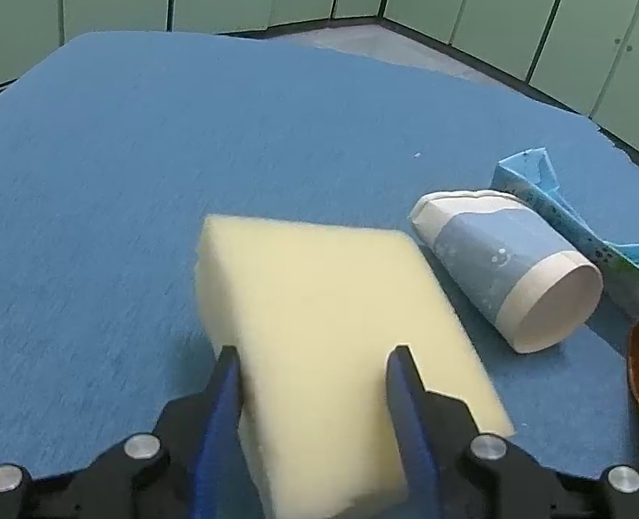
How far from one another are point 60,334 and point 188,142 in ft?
0.48

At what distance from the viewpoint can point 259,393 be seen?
0.362ft

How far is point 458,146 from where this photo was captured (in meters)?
0.32

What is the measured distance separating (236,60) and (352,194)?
19.7 cm

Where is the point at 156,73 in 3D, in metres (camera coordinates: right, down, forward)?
(-0.129, -0.146, 0.331)

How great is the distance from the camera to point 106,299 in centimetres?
17.5

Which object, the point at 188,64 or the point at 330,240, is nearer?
the point at 330,240

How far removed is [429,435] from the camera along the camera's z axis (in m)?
0.08

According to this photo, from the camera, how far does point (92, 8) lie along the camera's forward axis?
4.134ft

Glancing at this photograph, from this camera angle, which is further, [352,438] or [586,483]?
[352,438]

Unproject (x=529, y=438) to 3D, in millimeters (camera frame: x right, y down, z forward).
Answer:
(83, 71, 163)

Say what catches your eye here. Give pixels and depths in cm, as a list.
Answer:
- pale yellow rectangular foam sponge (335, 343): 12.7 cm

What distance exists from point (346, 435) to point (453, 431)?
0.03 metres

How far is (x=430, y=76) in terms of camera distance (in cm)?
42.1

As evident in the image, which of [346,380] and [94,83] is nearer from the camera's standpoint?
[346,380]

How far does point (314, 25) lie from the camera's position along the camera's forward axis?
2.12 metres

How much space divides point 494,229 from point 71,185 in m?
0.21

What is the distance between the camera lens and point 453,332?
144 millimetres
